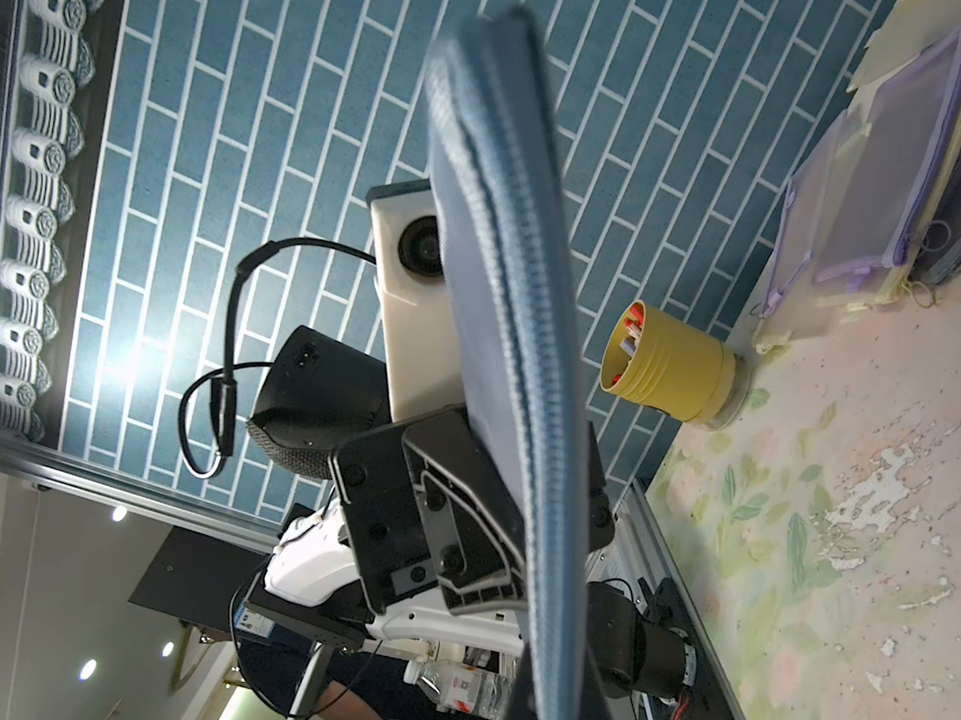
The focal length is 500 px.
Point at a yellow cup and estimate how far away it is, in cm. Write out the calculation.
Pixel: (684, 375)
Endpoints: (609, 341), (744, 393)
Apparent size = sqrt((744 - 609)**2 + (393 - 341)**2) = 145 px
Physical size ~ 17.9 cm
Depth = focal length * physical size / apparent size = 500 * 17.9 / 145 = 61.7 cm
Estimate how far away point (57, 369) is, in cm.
68.4
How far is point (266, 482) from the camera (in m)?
0.761
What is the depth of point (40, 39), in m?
0.547
